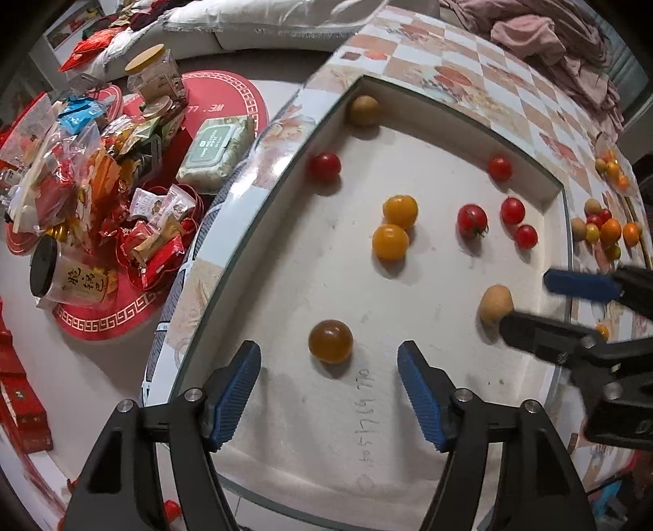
I'm trying to figure out the layout here. Is the brown fruit at x=329, y=341 on the left or the right of the tray at x=449, y=118 in the photo?
left
Is the brown fruit at x=329, y=341 wider than 1cm across? (yes/no)
yes
Picture-wise, does getting the tray at x=449, y=118 to the brown fruit at x=329, y=341 require moving it down or up?
down
